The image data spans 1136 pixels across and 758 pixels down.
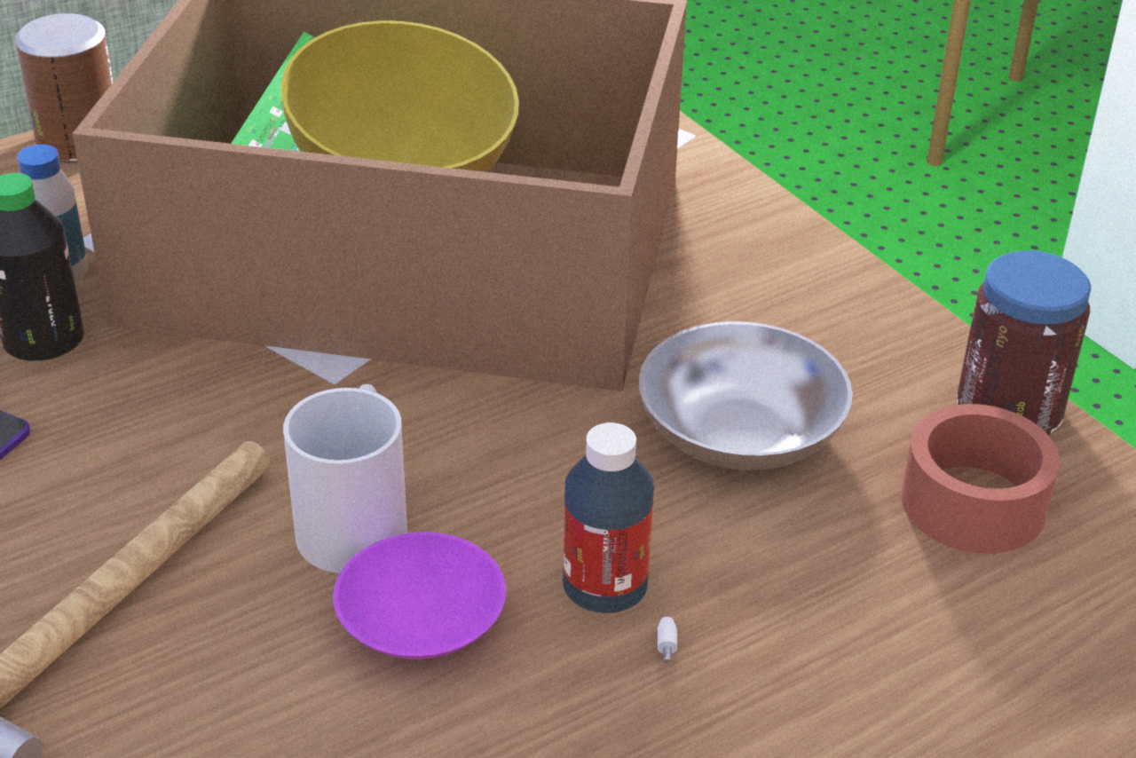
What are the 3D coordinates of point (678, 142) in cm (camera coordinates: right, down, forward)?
(9.9, -21.3, 155.8)

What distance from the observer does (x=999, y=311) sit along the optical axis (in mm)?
1187

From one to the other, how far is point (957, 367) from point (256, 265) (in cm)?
52.8

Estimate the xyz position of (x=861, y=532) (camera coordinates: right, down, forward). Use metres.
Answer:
(0.197, 0.104, 1.164)

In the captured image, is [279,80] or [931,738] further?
[279,80]

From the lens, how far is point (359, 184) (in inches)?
47.49

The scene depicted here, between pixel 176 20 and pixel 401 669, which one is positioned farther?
pixel 176 20

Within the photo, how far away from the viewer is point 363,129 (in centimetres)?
135.4

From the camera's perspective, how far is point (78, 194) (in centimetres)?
147.4

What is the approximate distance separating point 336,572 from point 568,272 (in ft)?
0.881

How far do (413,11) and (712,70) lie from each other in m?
1.987

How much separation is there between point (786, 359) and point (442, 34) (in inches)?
14.49

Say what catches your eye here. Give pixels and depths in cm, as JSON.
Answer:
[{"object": "bottle", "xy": [607, 523], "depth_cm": 105.3}]

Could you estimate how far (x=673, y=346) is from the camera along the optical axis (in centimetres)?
126.4

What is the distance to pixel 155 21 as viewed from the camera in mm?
1755

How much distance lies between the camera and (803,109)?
3.253 meters

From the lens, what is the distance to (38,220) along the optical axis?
124.3cm
